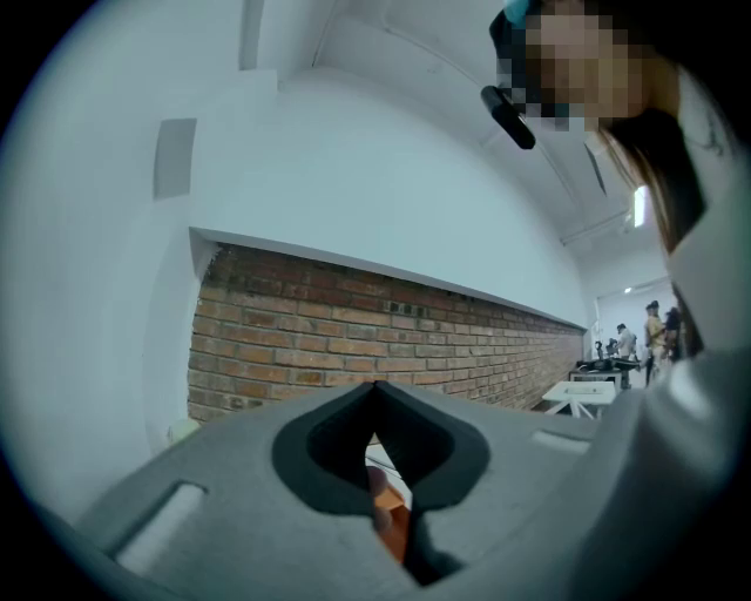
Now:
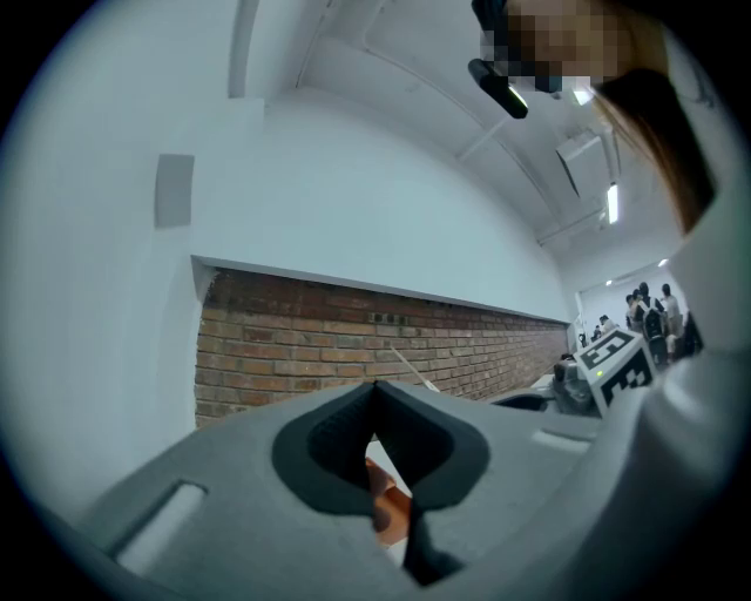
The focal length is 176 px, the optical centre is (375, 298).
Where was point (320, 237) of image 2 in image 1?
[333, 212]
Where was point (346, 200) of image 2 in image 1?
[364, 174]
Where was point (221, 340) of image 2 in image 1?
[218, 323]
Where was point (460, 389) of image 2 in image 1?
[477, 391]
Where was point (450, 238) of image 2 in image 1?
[475, 226]
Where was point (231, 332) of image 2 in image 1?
[230, 314]
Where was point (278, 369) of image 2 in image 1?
[279, 358]
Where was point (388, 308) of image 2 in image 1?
[406, 297]
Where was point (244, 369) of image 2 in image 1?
[242, 355]
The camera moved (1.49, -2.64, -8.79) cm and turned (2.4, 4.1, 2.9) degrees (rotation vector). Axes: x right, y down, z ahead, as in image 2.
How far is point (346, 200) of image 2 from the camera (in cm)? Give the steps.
Match in image 1: (364, 174)
Lens distortion: too large to triangulate
Depth ≈ 73.3 cm
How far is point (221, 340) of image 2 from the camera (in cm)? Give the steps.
Match in image 1: (218, 323)
Lens distortion: too large to triangulate
Depth ≈ 51.3 cm
